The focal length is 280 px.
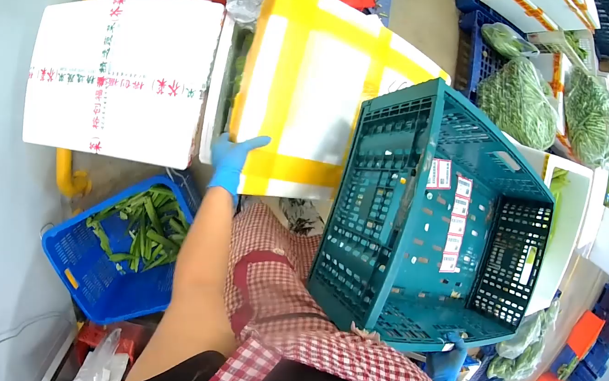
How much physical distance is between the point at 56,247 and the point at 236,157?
3.227 ft

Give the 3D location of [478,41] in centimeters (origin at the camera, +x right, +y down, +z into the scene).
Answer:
(90.0, -75.9, 108.3)

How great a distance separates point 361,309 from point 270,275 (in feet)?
0.663

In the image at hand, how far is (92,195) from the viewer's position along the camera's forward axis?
1.065m

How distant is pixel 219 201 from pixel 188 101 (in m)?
0.335

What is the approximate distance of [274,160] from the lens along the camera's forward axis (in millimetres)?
554

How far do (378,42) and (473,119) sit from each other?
296 mm

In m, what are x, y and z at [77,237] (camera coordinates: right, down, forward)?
(-1.018, 0.197, 0.961)

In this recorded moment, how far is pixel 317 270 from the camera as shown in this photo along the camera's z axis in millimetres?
521

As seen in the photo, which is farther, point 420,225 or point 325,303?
point 420,225

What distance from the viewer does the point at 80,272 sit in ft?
2.975

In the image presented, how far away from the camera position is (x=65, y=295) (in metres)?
1.043

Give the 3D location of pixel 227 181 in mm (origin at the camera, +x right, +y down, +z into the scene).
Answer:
(-135, -17, 484)

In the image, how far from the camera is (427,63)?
2.171 feet

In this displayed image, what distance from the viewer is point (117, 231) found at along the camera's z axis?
3.683 feet

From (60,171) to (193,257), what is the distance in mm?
957

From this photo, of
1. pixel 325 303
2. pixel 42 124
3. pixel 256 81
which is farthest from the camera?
pixel 42 124

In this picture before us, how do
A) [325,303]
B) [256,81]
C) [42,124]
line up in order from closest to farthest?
[325,303] → [256,81] → [42,124]

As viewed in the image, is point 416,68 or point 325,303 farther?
point 416,68

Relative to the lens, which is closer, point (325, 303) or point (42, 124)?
point (325, 303)

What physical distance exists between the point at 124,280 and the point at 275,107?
1.172 meters

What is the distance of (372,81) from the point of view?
0.615m

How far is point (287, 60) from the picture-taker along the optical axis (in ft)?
1.609
